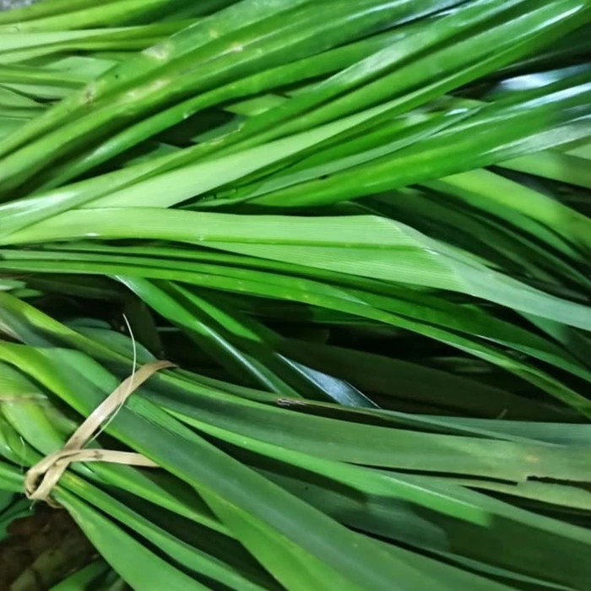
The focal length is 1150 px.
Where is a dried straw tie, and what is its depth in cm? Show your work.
Pixel: (85, 434)
Endpoints: (29, 498), (173, 363)
Size in pixels = √((173 - 29)² + (498 - 363)²) = 197 px
True size ≈ 9.5 cm
Distance = focal length · true size / size in pixels = 1150 · 9.5 / 197 = 55.5 cm
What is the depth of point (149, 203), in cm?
58.7
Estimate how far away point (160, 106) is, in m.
0.597
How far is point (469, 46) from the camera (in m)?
0.551
